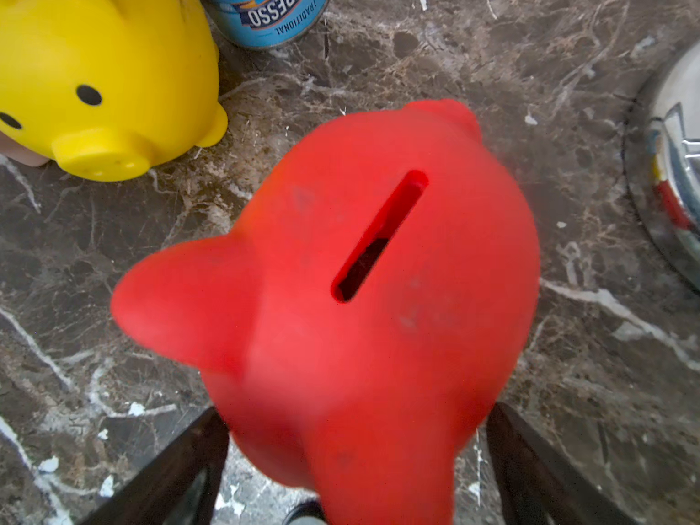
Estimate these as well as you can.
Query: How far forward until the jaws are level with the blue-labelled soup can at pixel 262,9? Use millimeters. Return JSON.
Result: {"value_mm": 149}
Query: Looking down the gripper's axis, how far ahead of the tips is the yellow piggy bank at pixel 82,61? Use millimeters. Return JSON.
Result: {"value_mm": 65}
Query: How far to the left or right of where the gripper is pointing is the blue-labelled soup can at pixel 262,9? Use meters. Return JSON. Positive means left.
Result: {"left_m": 0.055}
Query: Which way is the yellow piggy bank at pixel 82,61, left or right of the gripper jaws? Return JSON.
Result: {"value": "left"}
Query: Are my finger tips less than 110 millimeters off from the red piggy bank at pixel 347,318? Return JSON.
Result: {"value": true}
